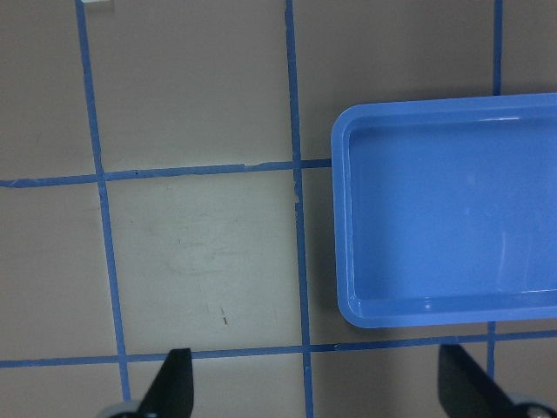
I'd like to know the distance between the point at column 7, row 156 and the point at column 263, row 360. Report lengths in centimetres. Leave out the unit.
41.1
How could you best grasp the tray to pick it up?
Grip it by its raised rim
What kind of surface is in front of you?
A pale surface with a grid of blue lines
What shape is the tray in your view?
Rectangular with rounded corners
distance camera the point at column 7, row 156
Report lengths in centimetres. Leave out the unit.
49.2
What depth does the camera see the tray at column 453, row 218 at? Report lengths in centimetres. Leave out the unit.
49.8
How far is the tray at column 453, row 218 to the point at column 348, row 346? Report lengths in centimetres. Leave out the unit.
21.1
